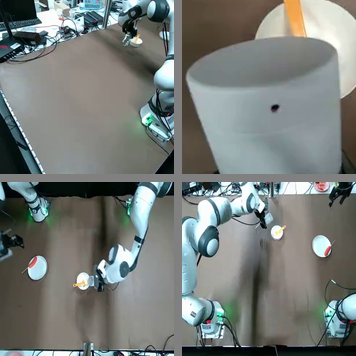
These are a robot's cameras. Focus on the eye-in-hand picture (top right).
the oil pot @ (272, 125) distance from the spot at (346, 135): 21 cm
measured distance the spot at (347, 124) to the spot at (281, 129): 20 cm
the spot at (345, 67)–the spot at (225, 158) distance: 18 cm
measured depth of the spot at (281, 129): 7 cm
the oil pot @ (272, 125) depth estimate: 7 cm
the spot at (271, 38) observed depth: 11 cm
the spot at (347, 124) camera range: 25 cm
